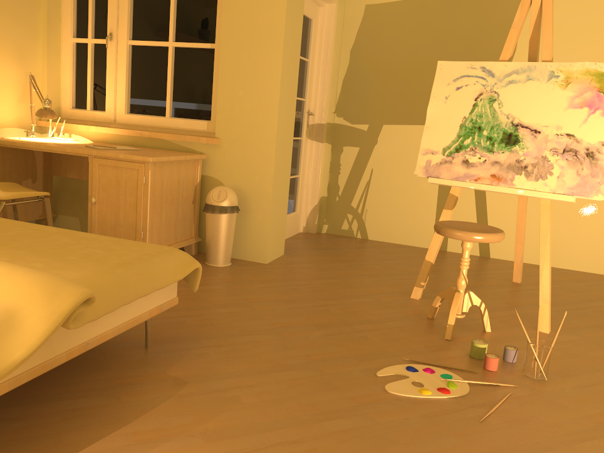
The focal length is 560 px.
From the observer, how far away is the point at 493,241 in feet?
8.83

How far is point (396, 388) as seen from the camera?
2.19 m

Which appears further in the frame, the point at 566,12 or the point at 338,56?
the point at 338,56

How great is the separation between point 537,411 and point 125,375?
61.7 inches

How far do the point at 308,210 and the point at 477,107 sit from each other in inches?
86.3

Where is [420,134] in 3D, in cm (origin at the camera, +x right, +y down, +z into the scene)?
(103, -80, 480)

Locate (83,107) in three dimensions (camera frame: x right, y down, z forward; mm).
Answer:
(-1746, -949, 4413)

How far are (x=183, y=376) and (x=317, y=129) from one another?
325cm

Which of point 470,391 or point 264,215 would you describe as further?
point 264,215

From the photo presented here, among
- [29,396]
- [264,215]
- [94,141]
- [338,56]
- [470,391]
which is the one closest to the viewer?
[29,396]

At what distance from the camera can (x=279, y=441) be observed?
5.80ft

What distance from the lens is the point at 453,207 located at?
10.9 feet

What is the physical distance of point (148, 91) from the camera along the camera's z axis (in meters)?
4.20

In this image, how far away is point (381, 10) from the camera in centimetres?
476

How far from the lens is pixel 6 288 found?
1617 millimetres

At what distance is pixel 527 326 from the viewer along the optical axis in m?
3.08

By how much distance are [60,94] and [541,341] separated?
3932mm

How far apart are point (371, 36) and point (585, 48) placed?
1.70 metres

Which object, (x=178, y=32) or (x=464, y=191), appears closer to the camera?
(x=178, y=32)

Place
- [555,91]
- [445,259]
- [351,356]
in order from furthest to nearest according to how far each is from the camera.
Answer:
[445,259]
[555,91]
[351,356]

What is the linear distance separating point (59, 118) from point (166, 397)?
2.95 metres

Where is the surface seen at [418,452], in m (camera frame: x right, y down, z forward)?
(0.37, 0.72, 1.78)

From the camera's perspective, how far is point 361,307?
10.3ft
